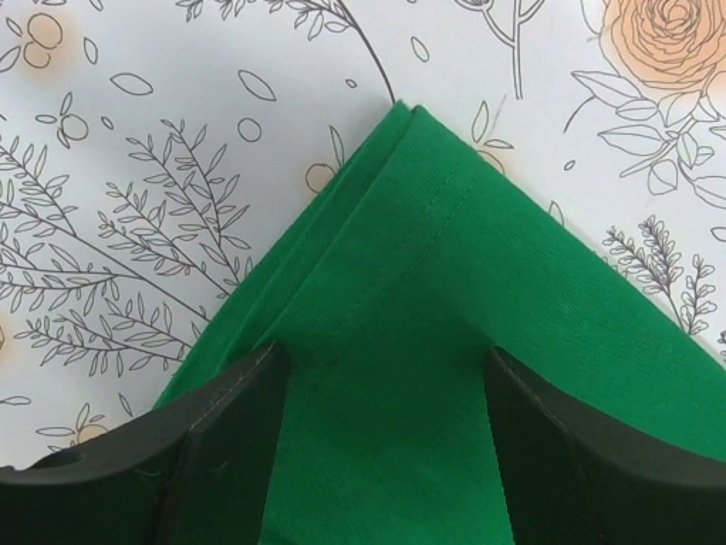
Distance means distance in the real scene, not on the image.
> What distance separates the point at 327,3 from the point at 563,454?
I get 12.0 cm.
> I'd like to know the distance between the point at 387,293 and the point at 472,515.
Somewhere around 7.0 cm.
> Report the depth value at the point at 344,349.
Around 15.2 cm.
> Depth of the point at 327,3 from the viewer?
That's 14.3 cm.
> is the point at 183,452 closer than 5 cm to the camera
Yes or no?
No.
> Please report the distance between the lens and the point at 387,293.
Around 15.0 cm.
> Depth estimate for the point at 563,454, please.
Looks like 8.1 cm.
